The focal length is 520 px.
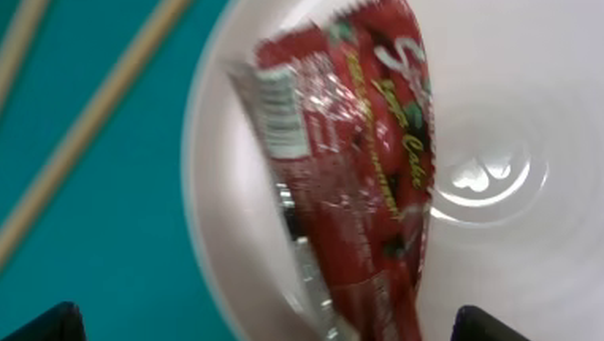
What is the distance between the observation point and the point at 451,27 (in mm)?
187

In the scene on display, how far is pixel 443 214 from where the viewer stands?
18.1cm

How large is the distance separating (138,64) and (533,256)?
165mm

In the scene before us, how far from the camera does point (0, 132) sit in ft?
0.712

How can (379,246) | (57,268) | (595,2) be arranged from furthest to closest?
(57,268)
(595,2)
(379,246)

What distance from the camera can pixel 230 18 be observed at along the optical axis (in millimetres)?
179

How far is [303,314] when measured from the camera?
180 mm

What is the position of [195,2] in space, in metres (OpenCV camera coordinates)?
(-0.045, -0.071, 0.210)

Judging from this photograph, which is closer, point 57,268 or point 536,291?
point 536,291

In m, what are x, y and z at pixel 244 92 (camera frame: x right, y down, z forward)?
(-0.021, -0.028, 0.183)

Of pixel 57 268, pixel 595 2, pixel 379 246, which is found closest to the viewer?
pixel 379 246

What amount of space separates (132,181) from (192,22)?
70 millimetres

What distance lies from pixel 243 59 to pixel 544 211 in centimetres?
11.4

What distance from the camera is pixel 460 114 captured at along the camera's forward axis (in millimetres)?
184

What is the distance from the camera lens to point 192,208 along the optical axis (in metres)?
0.173

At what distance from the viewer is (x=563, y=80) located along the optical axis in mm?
180

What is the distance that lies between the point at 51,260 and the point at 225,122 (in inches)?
3.76

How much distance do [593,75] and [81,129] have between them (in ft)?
0.636

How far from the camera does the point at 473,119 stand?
0.601 ft

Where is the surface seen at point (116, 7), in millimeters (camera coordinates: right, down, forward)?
(-81, -71, 215)

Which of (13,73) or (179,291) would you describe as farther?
(13,73)
